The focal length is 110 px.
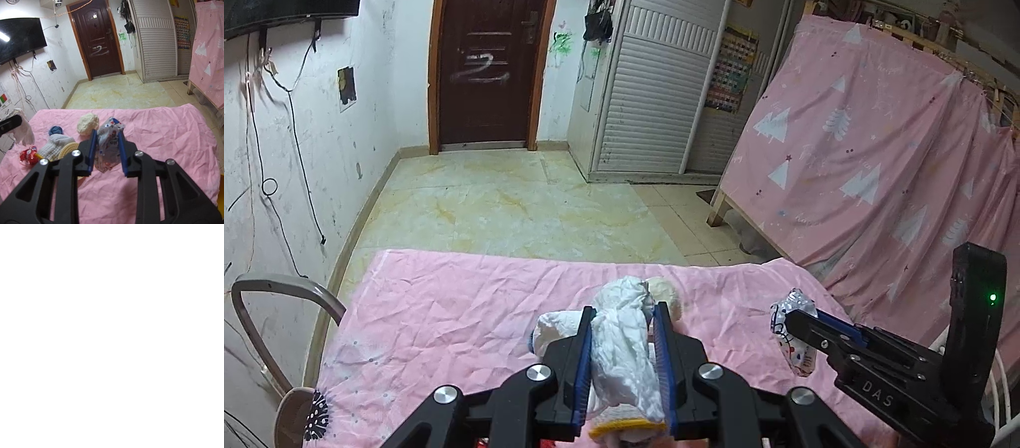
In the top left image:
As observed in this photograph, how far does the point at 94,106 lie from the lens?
1644mm

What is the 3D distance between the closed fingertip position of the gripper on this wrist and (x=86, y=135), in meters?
0.110

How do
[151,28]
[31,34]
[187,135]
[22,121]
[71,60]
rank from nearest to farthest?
[22,121] → [187,135] → [31,34] → [151,28] → [71,60]

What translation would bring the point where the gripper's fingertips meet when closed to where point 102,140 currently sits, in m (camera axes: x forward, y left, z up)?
(-0.018, 0.005, 0.001)

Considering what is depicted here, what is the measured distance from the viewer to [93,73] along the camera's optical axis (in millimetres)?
2438

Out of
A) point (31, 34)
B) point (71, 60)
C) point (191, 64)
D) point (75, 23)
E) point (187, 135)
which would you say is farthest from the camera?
point (71, 60)

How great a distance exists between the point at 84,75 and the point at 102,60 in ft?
1.864

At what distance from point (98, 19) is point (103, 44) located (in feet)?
2.076

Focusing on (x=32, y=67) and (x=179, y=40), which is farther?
(x=179, y=40)

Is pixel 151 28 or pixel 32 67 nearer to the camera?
pixel 32 67

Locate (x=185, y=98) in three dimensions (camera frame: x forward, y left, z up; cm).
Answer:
(135.0, -114.0, 19.5)

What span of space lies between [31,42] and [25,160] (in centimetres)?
145.4

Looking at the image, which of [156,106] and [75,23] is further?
[75,23]

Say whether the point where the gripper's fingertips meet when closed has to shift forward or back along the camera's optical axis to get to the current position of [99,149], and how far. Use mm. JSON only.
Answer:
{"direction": "back", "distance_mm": 21}

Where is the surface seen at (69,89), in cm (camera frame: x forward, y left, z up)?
(203.0, 87.7, 46.9)

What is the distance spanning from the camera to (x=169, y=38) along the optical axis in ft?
4.279

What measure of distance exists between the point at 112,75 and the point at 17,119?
8.273 ft

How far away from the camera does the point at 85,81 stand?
252.4cm

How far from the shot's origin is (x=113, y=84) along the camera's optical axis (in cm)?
210.9

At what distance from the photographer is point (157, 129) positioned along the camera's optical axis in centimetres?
20.8

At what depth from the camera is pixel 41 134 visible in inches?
10.50

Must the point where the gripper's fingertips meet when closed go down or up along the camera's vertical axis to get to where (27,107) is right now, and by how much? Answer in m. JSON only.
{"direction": "up", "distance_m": 0.075}

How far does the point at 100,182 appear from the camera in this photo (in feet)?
0.499

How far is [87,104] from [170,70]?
1.667 m

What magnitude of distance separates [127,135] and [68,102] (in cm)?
192.8

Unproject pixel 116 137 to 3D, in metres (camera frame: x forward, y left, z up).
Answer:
(0.115, -0.005, -0.028)

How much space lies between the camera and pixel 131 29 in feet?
4.267
